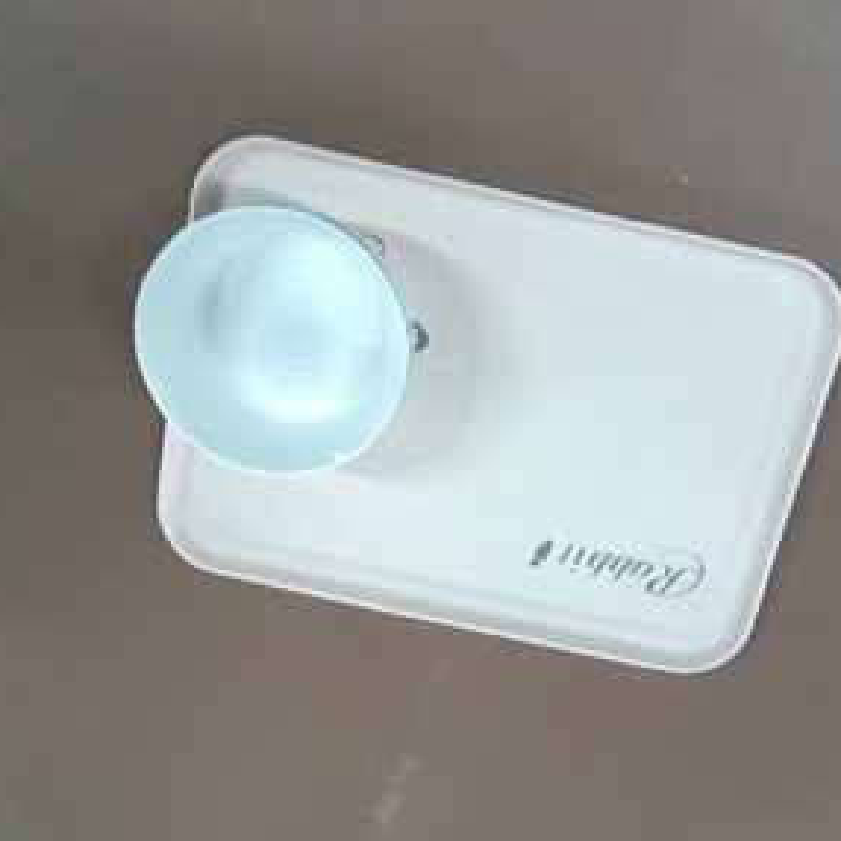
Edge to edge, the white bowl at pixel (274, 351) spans 119 mm.
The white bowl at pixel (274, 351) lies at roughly 534 mm from the camera.
